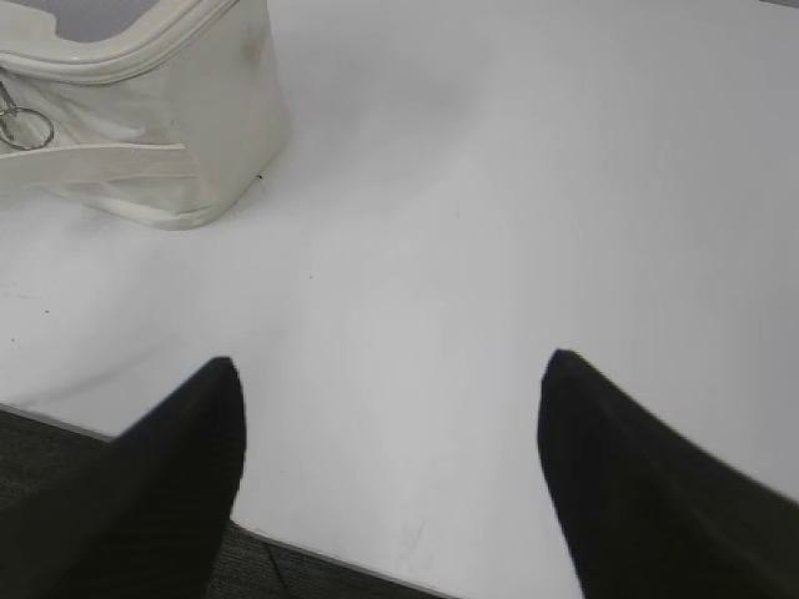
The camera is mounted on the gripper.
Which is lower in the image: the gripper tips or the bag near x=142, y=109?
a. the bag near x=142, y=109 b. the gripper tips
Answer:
b
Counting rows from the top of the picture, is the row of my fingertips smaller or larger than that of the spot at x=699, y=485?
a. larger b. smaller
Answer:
b
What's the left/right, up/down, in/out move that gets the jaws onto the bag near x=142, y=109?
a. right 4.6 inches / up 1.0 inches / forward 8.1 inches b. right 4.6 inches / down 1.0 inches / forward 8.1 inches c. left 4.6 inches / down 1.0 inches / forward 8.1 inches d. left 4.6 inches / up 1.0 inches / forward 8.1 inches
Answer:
d
